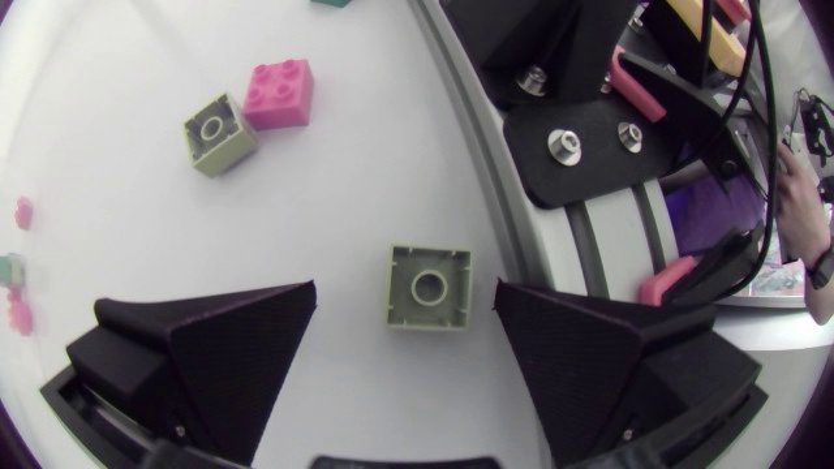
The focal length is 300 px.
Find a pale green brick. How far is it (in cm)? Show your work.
Pixel: (428, 287)
Opposite edges: (388, 286), (471, 292)
Span in the image = √((471 − 388)² + (292 − 286)²) = 83 px
Actual span ≈ 3.2 cm
Distance = focal length × actual span / span in the image = 300 × 3.2 / 83 = 11.6 cm
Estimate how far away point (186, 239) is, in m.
0.127
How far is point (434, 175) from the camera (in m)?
0.139
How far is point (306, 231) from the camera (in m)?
0.131
